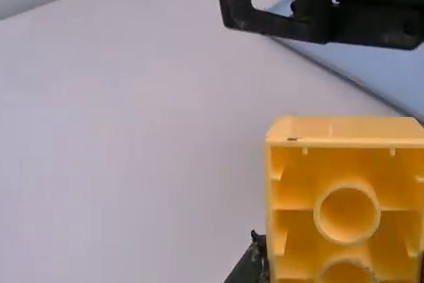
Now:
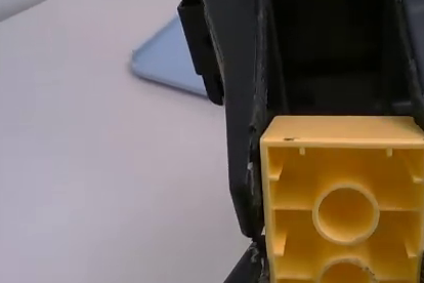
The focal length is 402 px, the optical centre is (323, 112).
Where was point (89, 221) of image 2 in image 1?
[209, 155]
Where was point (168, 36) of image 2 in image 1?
hidden
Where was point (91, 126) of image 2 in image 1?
[221, 70]
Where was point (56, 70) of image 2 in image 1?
[199, 13]
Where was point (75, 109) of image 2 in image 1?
[210, 52]
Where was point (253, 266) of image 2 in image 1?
on the gripper
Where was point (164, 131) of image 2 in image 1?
[281, 89]
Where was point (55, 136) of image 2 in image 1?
[191, 73]
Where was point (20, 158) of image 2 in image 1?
[163, 85]
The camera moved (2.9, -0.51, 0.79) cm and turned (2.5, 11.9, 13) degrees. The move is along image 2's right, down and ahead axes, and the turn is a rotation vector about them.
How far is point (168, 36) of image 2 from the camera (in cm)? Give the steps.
In image 1: hidden, so can't triangulate
Depth ≈ 58.7 cm
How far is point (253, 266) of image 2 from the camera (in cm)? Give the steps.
In image 1: it moves with the camera, so can't triangulate
Depth ≈ 7.6 cm
